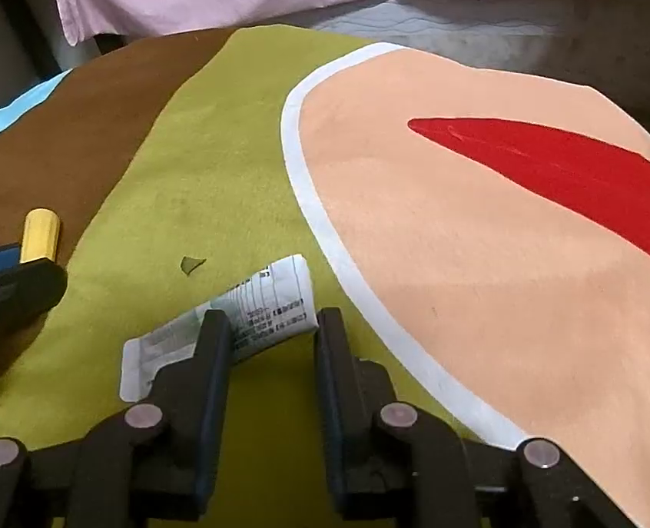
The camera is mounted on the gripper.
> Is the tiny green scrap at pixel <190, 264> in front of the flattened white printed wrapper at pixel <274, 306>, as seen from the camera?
no
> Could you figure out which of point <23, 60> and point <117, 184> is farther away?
point <23, 60>
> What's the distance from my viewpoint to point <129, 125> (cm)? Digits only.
20.3
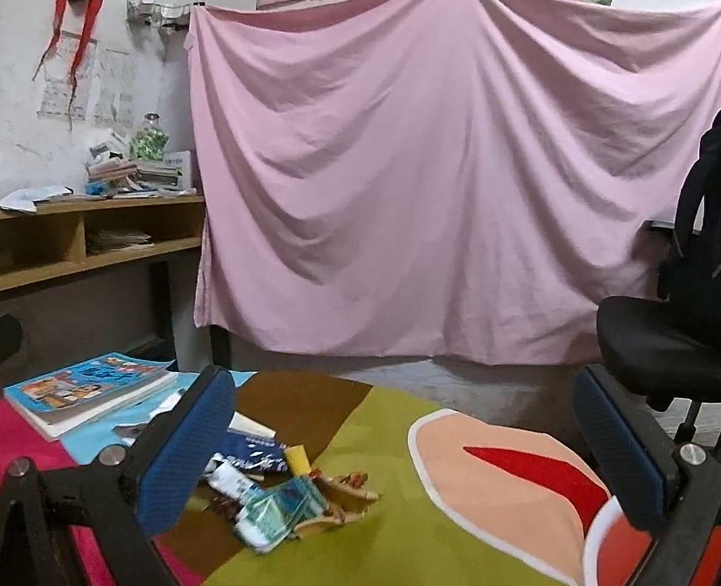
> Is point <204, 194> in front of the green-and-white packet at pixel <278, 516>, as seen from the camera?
no
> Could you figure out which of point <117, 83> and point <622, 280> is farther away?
point <117, 83>
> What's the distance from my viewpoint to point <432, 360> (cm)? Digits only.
113.9
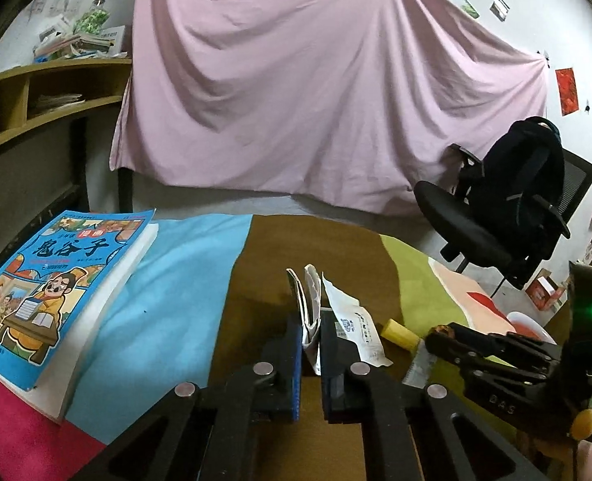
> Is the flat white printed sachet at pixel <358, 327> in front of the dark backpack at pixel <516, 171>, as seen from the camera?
yes
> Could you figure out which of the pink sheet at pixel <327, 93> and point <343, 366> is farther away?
pink sheet at pixel <327, 93>
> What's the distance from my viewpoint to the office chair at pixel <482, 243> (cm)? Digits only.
54.2
